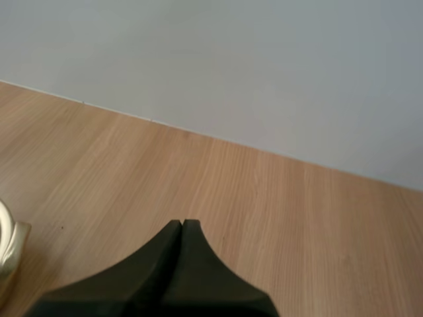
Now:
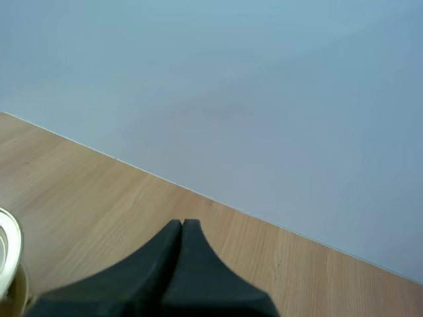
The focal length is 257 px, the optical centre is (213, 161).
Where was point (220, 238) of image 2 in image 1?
[200, 165]
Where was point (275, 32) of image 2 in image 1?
out of view
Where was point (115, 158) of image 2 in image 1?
[84, 102]
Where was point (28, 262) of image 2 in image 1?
[10, 206]
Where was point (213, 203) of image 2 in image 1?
[191, 134]
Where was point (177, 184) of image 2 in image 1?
[152, 120]
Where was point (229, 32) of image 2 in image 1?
out of view
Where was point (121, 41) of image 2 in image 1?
out of view
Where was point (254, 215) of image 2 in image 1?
[232, 141]
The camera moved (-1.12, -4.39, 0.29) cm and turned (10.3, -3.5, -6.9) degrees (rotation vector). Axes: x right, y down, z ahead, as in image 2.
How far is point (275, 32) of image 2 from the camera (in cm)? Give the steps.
Same point in image 1: out of view, so can't triangulate
Depth by eye ~ 28.2 cm
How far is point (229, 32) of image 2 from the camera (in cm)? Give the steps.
Same point in image 1: out of view, so can't triangulate
Depth by eye ~ 29.9 cm
